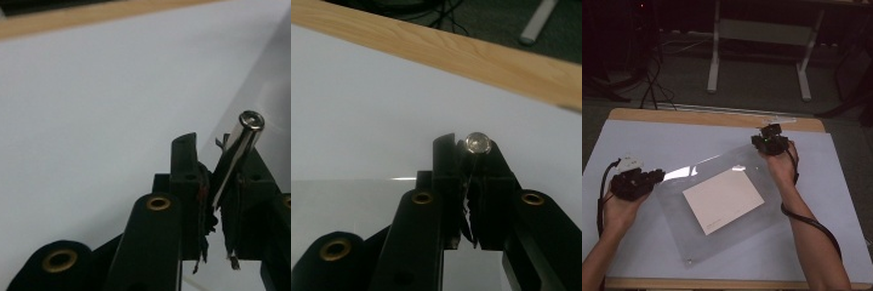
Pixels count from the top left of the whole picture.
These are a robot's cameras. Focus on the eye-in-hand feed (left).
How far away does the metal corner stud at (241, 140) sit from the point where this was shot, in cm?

roughly 7.4 cm

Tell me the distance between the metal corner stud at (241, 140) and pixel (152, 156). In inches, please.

roughly 5.8 in

